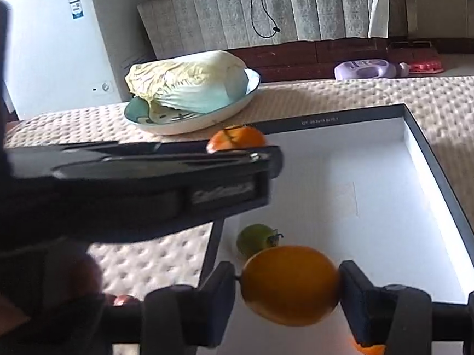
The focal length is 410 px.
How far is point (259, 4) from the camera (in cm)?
175.7
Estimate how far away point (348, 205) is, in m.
0.347
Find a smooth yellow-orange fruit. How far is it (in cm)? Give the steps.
Pixel: (290, 285)
Opposite edges: (290, 245), (290, 326)
Apparent size = 326 - 245 = 81 px
True size ≈ 2.6 cm
Depth = focal length × true size / apparent size = 410 × 2.6 / 81 = 13.2 cm
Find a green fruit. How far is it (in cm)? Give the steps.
Pixel: (255, 238)
Opposite edges: (236, 248), (276, 229)
Apparent size = √((276 - 236)² + (248 - 229)²) = 44 px
True size ≈ 3.3 cm
Depth = focal length × true size / apparent size = 410 × 3.3 / 44 = 30.8 cm
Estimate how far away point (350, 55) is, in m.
1.816
